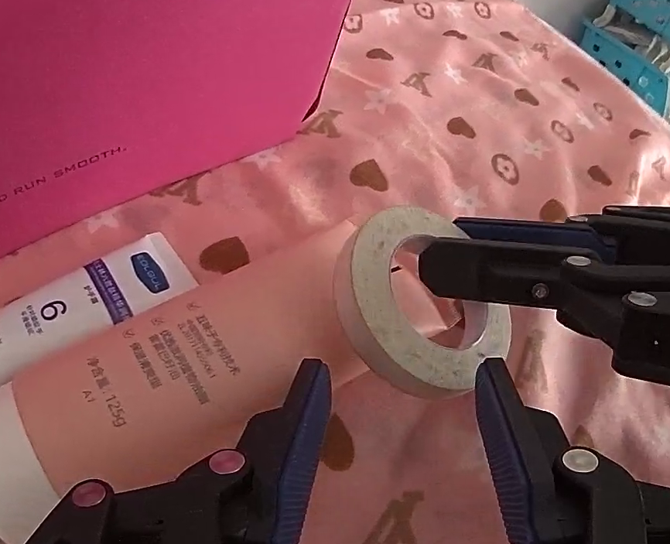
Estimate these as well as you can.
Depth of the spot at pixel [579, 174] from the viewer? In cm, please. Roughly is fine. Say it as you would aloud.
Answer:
twenty-five centimetres
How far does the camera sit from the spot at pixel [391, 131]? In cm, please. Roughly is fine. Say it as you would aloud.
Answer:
twenty-three centimetres
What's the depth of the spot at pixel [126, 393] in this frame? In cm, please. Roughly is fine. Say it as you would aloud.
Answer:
eleven centimetres
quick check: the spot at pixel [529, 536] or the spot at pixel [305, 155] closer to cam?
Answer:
the spot at pixel [529, 536]
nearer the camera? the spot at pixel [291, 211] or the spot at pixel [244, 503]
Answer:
the spot at pixel [244, 503]
